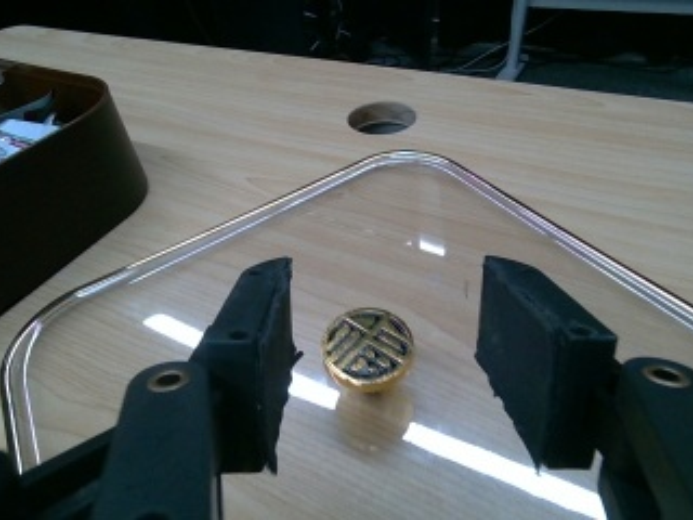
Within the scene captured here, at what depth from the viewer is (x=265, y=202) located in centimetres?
27.9

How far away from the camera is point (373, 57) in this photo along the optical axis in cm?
204.1

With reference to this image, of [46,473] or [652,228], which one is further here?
[652,228]

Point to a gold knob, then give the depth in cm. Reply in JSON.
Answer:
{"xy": [369, 349], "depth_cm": 16.4}

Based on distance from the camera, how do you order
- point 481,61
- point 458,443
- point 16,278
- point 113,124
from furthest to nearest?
1. point 481,61
2. point 113,124
3. point 16,278
4. point 458,443

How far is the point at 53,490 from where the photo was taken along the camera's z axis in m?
0.060

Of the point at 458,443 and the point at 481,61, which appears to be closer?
the point at 458,443

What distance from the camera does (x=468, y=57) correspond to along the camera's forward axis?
196.0 cm

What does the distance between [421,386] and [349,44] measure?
205.5 cm

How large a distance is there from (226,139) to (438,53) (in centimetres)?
191.9

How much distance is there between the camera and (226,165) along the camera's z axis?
312mm

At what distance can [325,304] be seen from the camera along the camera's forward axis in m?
0.218

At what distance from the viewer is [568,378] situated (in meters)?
0.072

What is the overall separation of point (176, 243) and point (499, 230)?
0.172 m

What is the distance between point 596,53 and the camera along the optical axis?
1.913m

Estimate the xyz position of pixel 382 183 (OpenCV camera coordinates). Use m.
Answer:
(0.022, -0.046, 0.284)

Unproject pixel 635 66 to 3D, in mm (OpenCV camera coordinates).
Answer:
(1137, -763, 1838)

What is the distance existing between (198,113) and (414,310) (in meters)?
0.259
